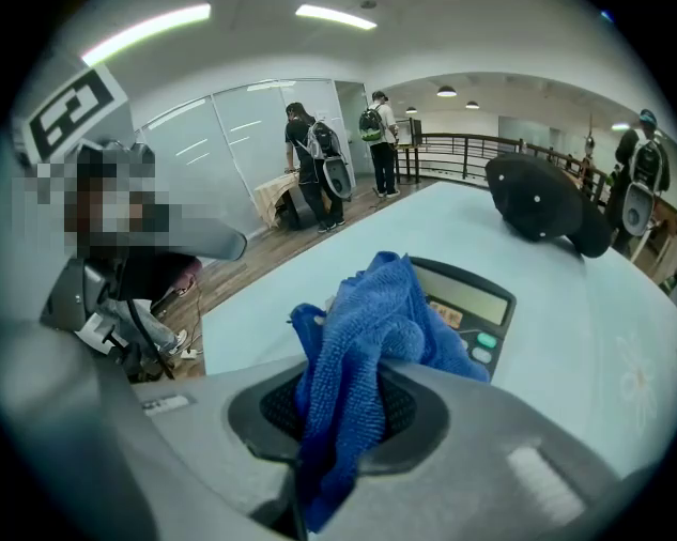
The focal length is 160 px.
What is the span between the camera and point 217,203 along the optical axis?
2.074 meters

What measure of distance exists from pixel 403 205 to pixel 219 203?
2807mm

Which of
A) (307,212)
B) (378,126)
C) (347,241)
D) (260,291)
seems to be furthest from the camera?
(307,212)

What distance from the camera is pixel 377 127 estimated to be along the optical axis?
1.828 metres

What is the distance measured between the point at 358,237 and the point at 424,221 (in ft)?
0.474

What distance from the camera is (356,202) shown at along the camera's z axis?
8.771 feet

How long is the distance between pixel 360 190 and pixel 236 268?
2743 millimetres

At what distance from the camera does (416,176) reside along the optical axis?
9.476 ft

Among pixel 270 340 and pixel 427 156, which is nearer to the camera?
pixel 270 340

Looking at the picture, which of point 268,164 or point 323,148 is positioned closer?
point 323,148

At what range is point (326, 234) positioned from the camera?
201.0 centimetres

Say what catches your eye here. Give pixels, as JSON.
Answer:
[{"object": "calculator", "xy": [474, 300]}, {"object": "blue cloth", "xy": [367, 319]}]

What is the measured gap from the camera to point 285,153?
7.618ft

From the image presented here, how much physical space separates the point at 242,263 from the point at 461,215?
2.375 m

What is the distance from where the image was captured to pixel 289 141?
4.713 ft

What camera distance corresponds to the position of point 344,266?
24.3 centimetres

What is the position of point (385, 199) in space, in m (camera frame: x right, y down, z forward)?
(0.789, -1.202, 2.520)

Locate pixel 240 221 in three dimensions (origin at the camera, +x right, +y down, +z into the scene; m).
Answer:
(-1.656, -0.819, 2.416)
